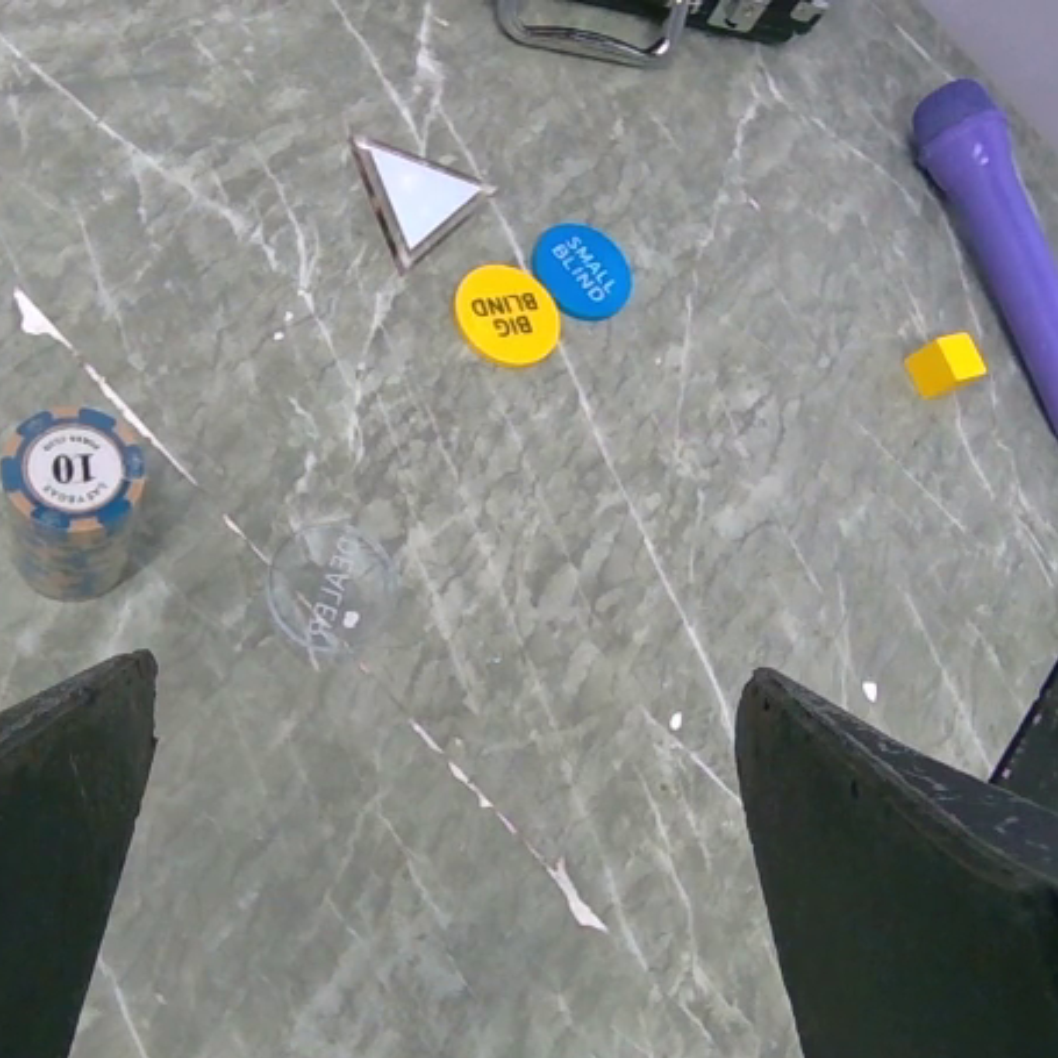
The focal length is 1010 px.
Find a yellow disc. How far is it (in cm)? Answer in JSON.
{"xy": [503, 303], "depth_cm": 44.9}
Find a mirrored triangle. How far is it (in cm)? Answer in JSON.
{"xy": [422, 191], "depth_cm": 45.0}
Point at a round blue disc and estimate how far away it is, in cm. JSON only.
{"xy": [577, 256], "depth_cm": 47.3}
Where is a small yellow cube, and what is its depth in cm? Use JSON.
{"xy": [947, 361], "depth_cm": 51.9}
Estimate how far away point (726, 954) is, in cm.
39.4
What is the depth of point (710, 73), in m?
0.559
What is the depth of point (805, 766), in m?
0.118
